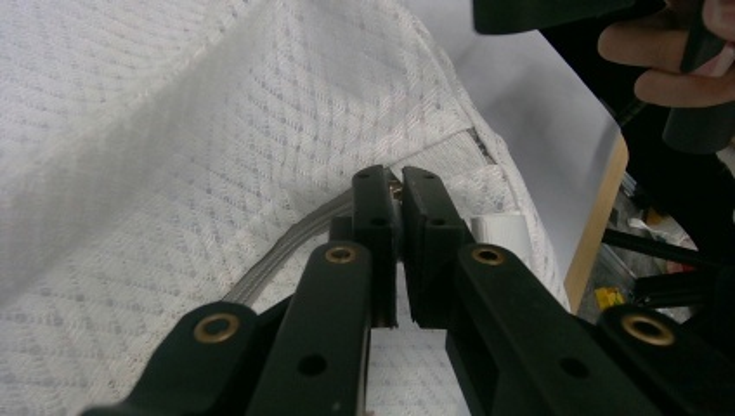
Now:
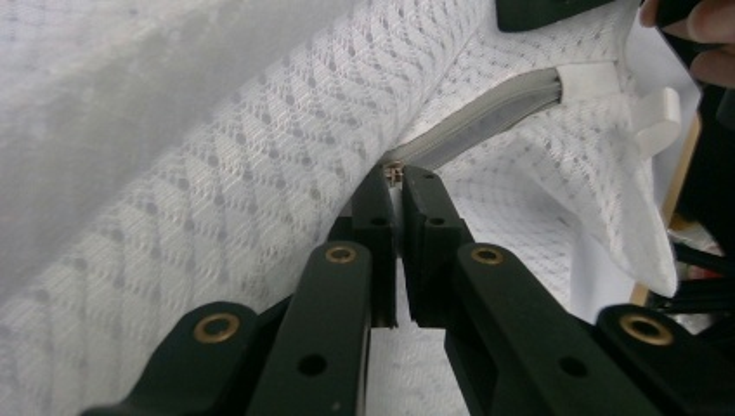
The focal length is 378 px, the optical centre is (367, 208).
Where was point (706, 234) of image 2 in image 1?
[679, 227]
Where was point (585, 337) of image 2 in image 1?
on the gripper
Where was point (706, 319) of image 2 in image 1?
[686, 312]
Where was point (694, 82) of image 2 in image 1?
[613, 119]
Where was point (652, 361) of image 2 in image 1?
on the gripper
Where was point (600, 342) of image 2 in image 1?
on the gripper
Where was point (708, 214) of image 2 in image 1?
[679, 208]
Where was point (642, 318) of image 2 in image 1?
on the gripper
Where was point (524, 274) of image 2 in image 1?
on the gripper
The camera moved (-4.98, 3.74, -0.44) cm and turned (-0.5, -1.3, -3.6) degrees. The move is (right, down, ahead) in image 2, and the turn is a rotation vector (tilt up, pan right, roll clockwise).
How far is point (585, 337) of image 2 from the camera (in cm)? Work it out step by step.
In image 1: it moves with the camera, so can't triangulate
Estimated depth ≈ 5.3 cm
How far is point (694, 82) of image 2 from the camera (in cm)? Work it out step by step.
In image 1: (613, 119)
Lens distortion: small
Corrected for the turn = (613, 119) rotated by (0.5, 1.3, 3.6) degrees = (631, 130)
Parallax in x = 631 - 694 = -63 px
Pixels from centre = 631 - 367 = 264 px
Depth = (focal length * move right - pixels from centre * move ahead) / parallax = (378 * (-4.98) - 264 * (-0.44)) / (-63) = (-1882.44 - (-116.16)) / (-63) = -1766.28 / (-63) = 28.0 cm
